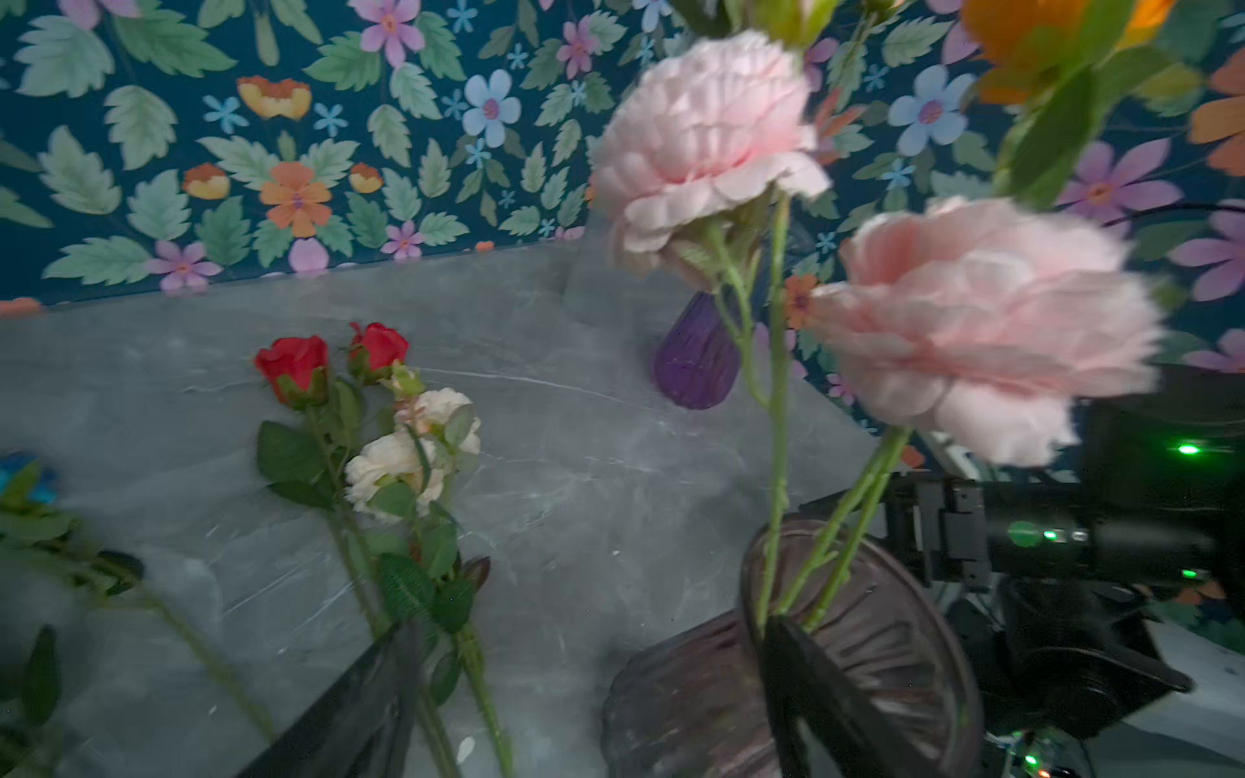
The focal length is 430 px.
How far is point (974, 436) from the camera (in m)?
0.108
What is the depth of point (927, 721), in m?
0.172
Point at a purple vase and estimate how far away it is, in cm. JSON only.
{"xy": [698, 368], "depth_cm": 55.0}
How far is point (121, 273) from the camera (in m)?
0.457
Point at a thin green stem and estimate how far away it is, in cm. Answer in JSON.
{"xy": [469, 641], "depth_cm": 31.7}
